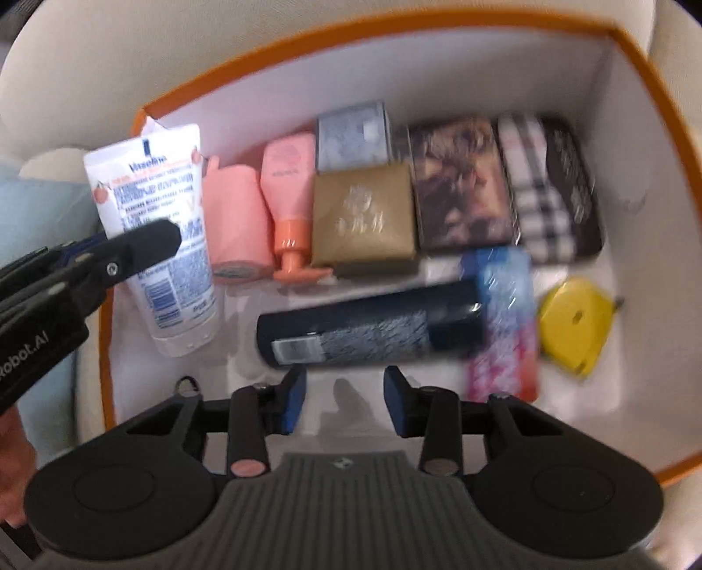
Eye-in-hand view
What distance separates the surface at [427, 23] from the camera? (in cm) Judging by eye, the surface at [427, 23] is 11.6 centimeters from the camera.
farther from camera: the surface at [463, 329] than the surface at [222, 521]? Yep.
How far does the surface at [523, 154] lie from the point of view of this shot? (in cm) The surface at [523, 154] sits 17.8 centimeters from the camera.
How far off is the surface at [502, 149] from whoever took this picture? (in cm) The depth at the surface at [502, 149] is 18.5 centimeters.
